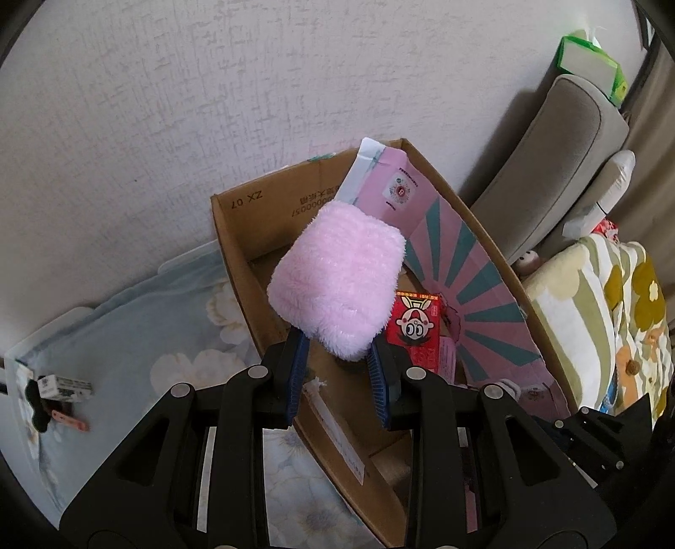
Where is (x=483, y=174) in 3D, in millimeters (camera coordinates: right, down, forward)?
(300, -197, 440)

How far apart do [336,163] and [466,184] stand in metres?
0.34

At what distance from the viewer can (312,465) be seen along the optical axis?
18.7 cm

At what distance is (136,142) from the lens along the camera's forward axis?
12.5 cm

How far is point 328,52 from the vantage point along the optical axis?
0.14 meters

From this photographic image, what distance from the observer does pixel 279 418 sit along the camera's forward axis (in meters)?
0.07

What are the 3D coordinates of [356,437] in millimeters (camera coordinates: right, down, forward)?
(18, 150, 198)

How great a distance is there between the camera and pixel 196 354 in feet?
0.74

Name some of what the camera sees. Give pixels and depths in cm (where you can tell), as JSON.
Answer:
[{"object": "pale floral sheet", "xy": [139, 338], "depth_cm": 22.2}, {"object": "open cardboard box", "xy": [236, 253]}]

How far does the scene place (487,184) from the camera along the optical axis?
1.613 feet

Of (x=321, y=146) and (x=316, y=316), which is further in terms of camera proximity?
(x=321, y=146)

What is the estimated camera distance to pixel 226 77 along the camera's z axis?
127mm

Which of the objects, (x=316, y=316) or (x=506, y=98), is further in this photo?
(x=506, y=98)

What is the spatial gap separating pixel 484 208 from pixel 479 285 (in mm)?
404

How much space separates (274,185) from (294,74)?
0.09 meters

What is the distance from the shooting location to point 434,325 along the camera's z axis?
205 mm

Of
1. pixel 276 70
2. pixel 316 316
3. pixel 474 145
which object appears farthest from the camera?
pixel 474 145

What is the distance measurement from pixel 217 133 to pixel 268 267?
143 mm
